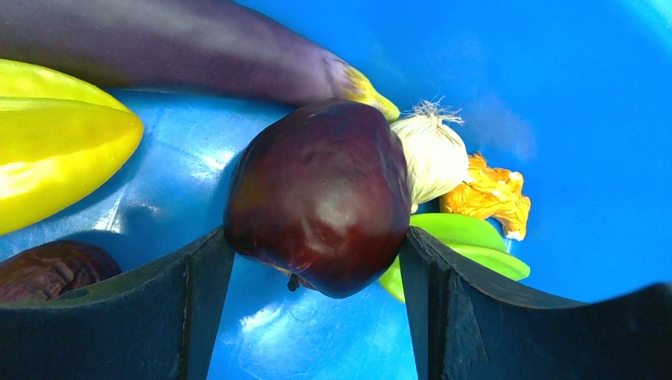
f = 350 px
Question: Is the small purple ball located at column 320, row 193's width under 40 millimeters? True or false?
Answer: false

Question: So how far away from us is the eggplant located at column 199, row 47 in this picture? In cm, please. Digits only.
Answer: 13.0

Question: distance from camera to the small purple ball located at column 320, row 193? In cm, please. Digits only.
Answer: 11.3

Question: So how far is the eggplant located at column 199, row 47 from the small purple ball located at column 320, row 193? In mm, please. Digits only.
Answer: 75

